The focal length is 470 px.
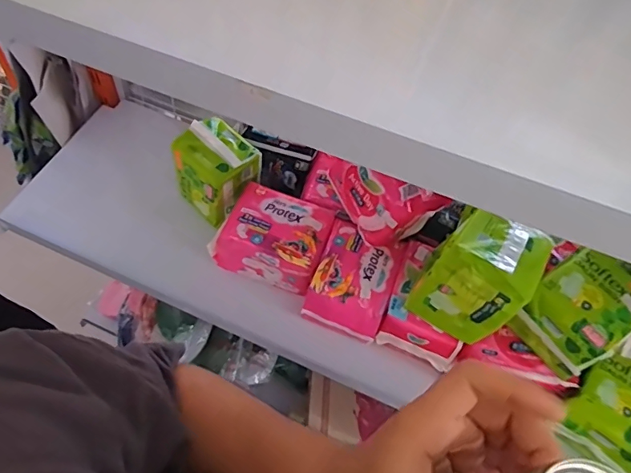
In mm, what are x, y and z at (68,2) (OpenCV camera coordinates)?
(-193, -182, 348)

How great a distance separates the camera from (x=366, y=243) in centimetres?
59.2

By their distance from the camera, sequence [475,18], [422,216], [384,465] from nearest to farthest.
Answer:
[384,465] → [475,18] → [422,216]

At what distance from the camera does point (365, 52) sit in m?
0.48

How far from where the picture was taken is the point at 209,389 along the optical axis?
0.36 meters

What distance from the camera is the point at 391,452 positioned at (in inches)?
9.52

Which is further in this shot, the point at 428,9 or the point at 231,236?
the point at 231,236

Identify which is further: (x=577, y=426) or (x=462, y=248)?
(x=577, y=426)

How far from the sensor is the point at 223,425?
0.32 metres

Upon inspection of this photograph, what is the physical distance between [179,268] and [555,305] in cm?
54.0

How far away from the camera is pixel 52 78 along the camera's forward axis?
672mm

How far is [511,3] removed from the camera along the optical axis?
0.41 meters

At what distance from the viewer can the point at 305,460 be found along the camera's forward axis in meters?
0.28

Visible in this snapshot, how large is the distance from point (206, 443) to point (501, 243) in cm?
32.9

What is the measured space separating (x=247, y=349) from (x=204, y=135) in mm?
409

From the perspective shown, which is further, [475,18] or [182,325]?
[182,325]

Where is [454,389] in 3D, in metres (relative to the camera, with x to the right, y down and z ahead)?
(0.067, 0.075, 0.237)

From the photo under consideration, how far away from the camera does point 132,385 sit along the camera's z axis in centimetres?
27.9

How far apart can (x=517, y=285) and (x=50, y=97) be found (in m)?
0.67

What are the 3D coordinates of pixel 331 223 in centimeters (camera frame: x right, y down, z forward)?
(1.8, -1.7, 60.2)

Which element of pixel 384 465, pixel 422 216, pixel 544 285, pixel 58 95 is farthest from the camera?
pixel 58 95

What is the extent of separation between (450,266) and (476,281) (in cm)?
2.8

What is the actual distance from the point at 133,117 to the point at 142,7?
0.42 m
